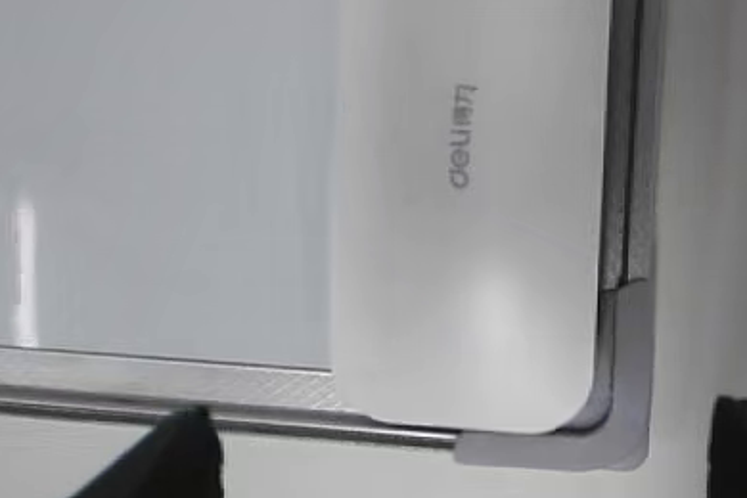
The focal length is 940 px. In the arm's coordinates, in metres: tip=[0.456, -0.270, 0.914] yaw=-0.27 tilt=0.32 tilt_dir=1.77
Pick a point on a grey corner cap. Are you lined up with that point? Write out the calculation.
Grey corner cap: at (617, 401)
Where the gripper would land: (512, 327)
Offset right in the image ~ 0.025 m
Offset up in the image ~ -0.021 m
Image right, in the arm's axes = (cos(yaw), sin(yaw)) = (cos(-0.27), sin(-0.27)) = (0.964, -0.267)
Image up, in the arm's axes = (-sin(yaw), cos(yaw)) = (0.267, 0.964)
Move = offset right * image right + offset up * image up = 0.025 * (0.964, -0.267) + (-0.021) * (0.267, 0.964) = (0.018, -0.027) m
New position = tip + move = (0.456, -0.270) + (0.018, -0.027) = (0.474, -0.297) m
Length of the move = sqrt(0.018**2 + (-0.027)**2) = 0.032 m
Lined up (within 0.02 m)? 0.032 >= 0.02, so no
